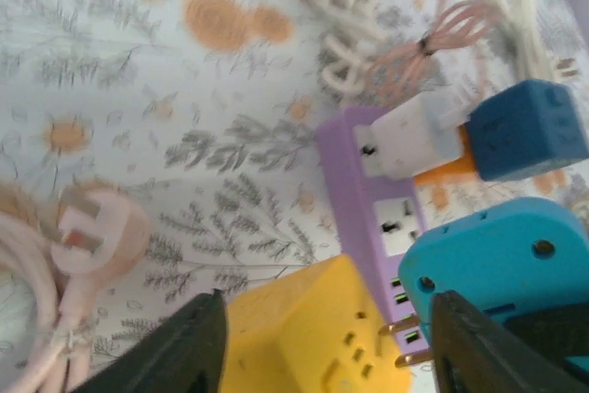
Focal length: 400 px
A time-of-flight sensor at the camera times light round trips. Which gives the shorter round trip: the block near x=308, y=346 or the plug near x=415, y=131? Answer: the block
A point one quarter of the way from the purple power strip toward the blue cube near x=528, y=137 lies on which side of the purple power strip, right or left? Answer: right
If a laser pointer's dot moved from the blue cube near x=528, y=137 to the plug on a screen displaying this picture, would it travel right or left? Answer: left
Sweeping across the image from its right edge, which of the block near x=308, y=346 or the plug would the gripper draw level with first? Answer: the plug
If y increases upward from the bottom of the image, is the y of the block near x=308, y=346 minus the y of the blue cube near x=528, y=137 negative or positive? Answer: negative
